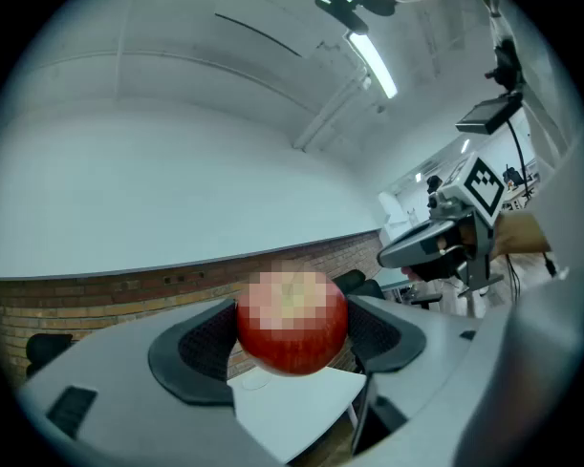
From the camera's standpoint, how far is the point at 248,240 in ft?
2.820

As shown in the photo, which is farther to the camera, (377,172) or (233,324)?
(377,172)

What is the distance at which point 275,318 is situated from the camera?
65mm

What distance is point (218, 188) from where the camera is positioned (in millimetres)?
869

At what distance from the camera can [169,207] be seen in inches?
24.89

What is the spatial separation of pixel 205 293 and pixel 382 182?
351.2 centimetres

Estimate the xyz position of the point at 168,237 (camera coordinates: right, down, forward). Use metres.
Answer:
(-0.606, 0.019, 0.586)

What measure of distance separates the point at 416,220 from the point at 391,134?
3424 millimetres

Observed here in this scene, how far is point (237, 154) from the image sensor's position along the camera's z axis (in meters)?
1.106

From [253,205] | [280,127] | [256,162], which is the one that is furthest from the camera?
[280,127]

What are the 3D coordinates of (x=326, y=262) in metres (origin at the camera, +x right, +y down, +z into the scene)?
(0.347, 0.291, 1.417)

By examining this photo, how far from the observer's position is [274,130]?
171.8 centimetres

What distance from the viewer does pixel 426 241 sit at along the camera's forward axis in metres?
0.115

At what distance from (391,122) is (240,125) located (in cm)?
313.5

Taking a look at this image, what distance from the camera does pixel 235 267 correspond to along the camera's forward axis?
2.878 feet

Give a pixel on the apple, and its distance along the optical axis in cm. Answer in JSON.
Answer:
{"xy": [292, 322], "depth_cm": 6.4}

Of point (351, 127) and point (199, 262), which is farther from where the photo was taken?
point (351, 127)

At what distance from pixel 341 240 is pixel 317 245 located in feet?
1.606
